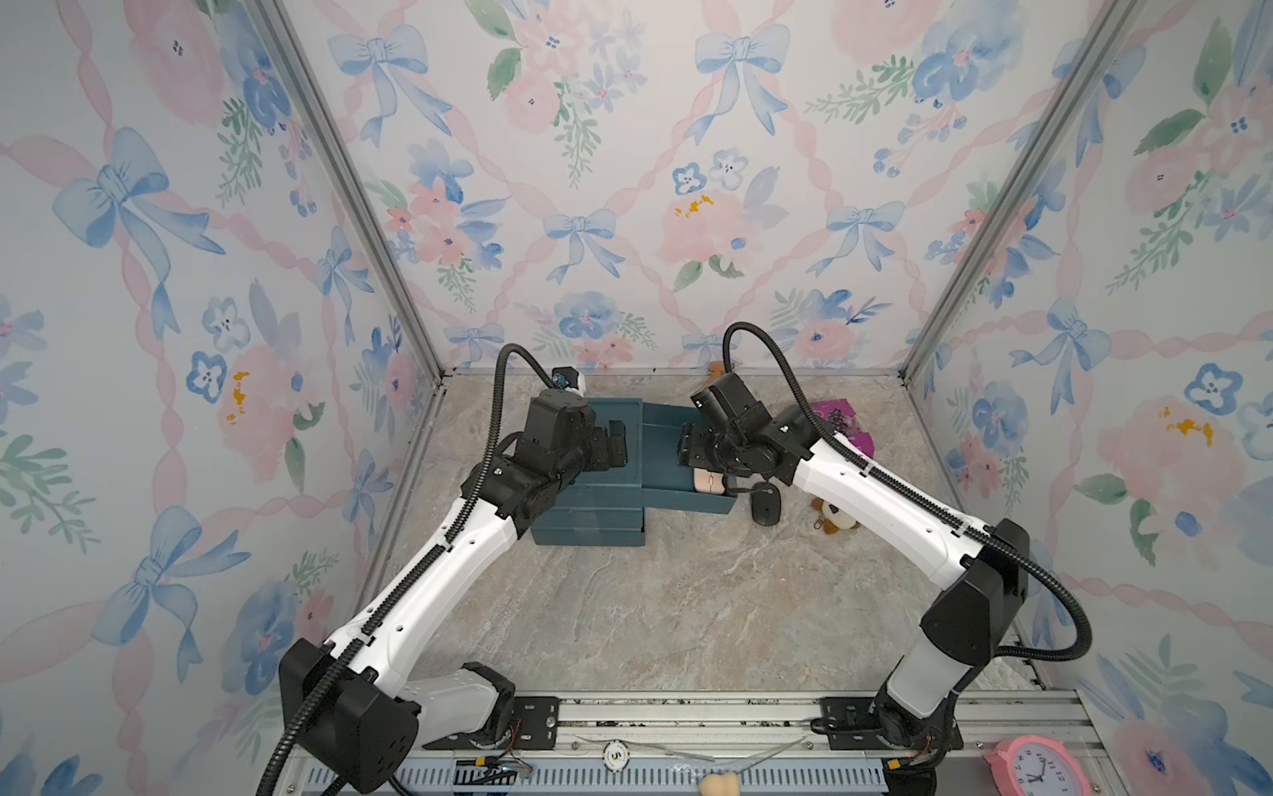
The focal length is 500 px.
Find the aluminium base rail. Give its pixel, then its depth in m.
(778, 730), 0.767 m
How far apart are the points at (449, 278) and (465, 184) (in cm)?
21.9
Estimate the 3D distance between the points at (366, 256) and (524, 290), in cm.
30.9
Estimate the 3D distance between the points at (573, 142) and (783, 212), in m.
0.414
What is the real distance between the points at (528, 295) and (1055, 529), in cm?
109.1
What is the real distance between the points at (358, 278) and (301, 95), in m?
0.295
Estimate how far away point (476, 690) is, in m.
0.621
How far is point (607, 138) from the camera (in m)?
0.861
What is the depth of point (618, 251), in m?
1.028
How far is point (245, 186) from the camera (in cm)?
67.4
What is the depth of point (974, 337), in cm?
104.3
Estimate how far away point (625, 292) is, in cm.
110.4
